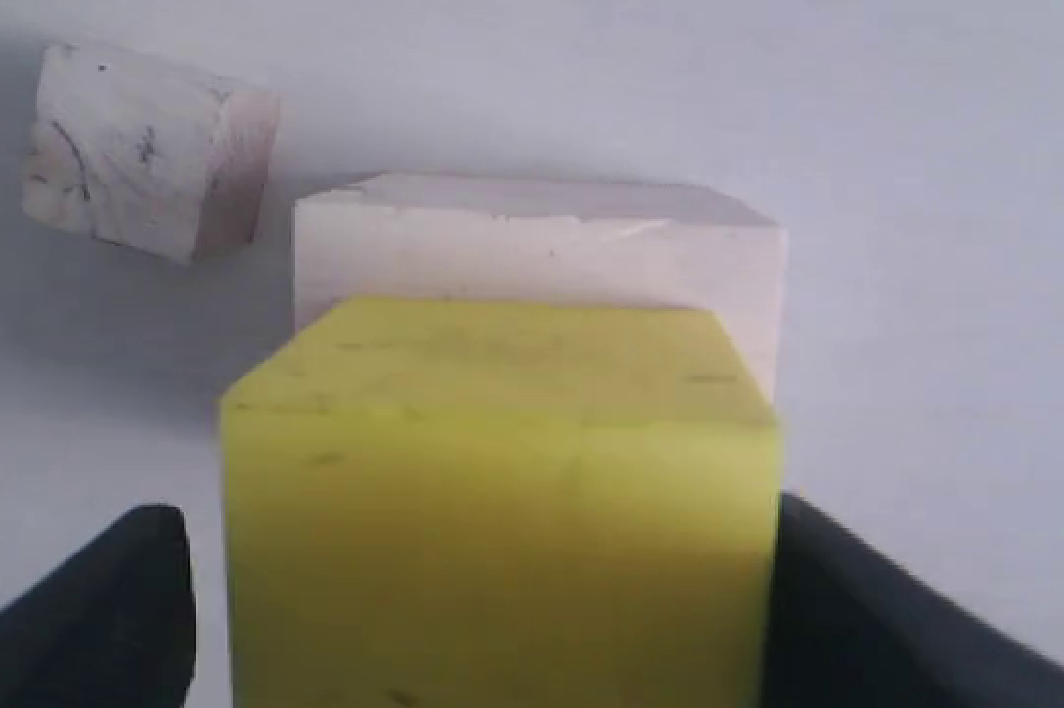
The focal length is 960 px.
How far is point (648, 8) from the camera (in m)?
0.225
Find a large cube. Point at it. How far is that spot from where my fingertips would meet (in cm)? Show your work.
Where the fingertips would meet: at (465, 572), depth ~ 12.0 cm
Large cube: at (501, 511), depth ~ 9.9 cm
Forward = object depth - fingertip depth = 9.9 - 12.0 = -2.1 cm
Right of the fingertips ~ 0.3 cm
Down from the fingertips ~ -1.2 cm
Total distance = sqrt(forward**2 + right**2 + down**2) = sqrt((-2.1)**2 + 0.3**2 + (-1.2)**2) = 2.4 cm
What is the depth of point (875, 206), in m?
0.225
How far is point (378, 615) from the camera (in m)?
0.103
